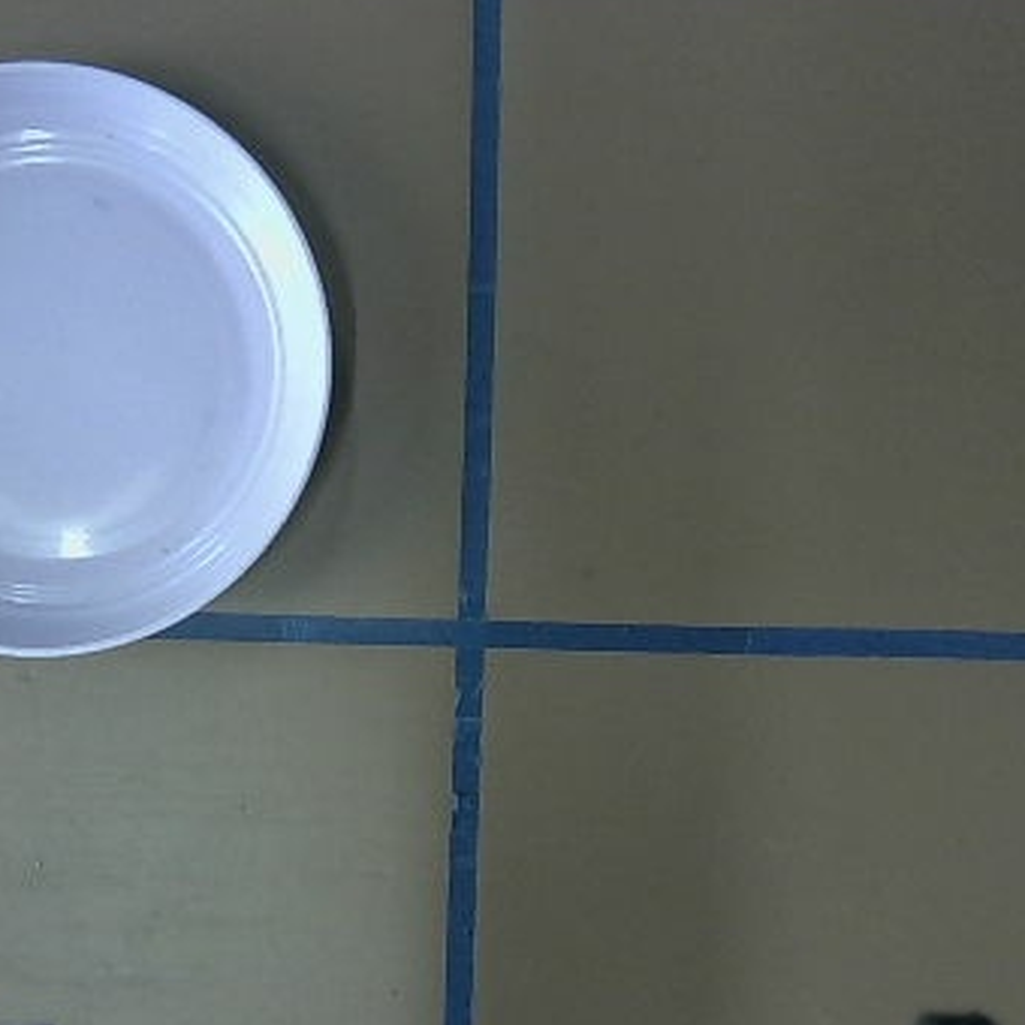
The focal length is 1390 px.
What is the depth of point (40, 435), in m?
0.490
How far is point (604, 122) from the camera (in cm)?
48.6
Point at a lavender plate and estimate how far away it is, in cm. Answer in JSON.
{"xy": [31, 360], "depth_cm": 48.9}
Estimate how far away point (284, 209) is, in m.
0.467
